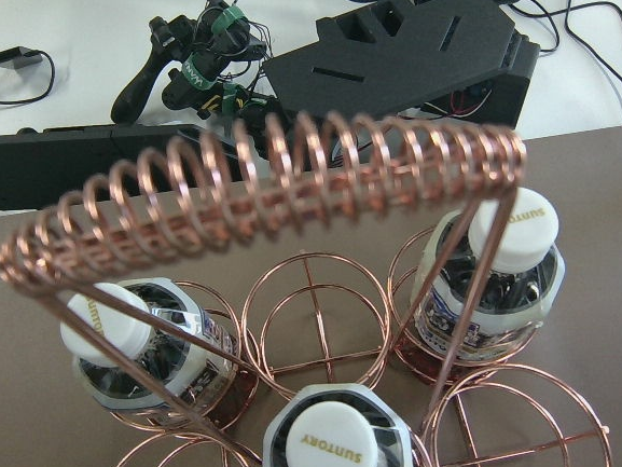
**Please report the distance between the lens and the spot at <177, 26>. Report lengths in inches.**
~22.8 inches

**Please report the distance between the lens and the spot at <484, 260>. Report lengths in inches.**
~4.3 inches

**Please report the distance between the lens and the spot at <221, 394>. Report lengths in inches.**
~10.8 inches

